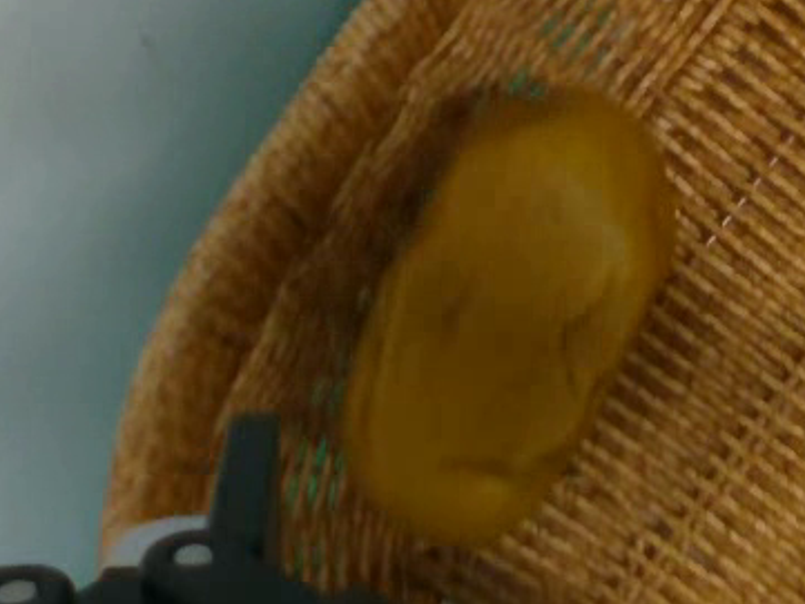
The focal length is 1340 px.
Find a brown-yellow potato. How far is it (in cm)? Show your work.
Location: (511, 308)
Edges: (391, 525), (618, 106)
Apparent span = √((618 - 391)² + (525 - 106)²) = 477 px
Physical span ≈ 9.1 cm
Depth = focal length · physical span / apparent span = 1340 · 9.1 / 477 = 25.6 cm
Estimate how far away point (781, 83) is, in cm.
28.5
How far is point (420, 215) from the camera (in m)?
0.256
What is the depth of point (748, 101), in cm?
28.8
